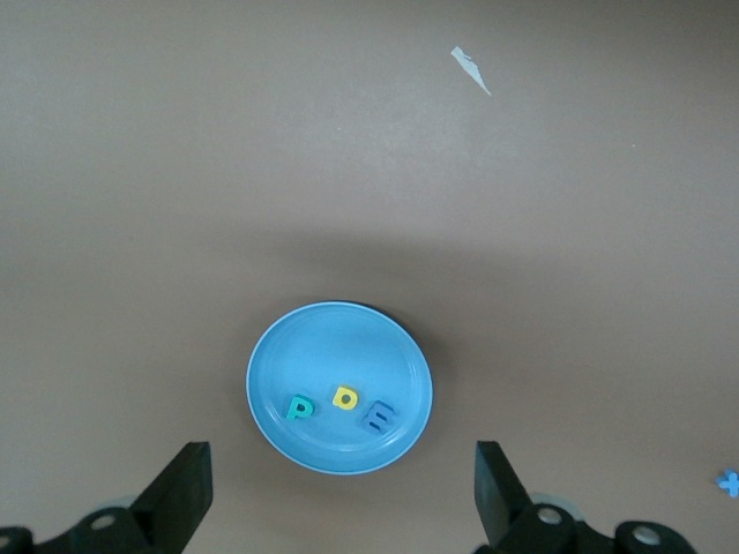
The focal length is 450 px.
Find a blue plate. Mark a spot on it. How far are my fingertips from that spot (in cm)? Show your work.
Where the fingertips would meet: at (344, 451), depth ~ 16.4 cm
Blue plate: at (340, 392), depth ~ 48.4 cm
Ahead = object depth - fingertip depth = 48.4 - 16.4 = 32.0 cm
Right of the fingertips ~ -2.5 cm
Down from the fingertips ~ 5.8 cm
Distance = sqrt(ahead**2 + right**2 + down**2) = sqrt(32.0**2 + (-2.5)**2 + 5.8**2) = 32.6 cm
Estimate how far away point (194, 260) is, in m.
0.48
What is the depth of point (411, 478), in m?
0.51
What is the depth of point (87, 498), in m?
0.56
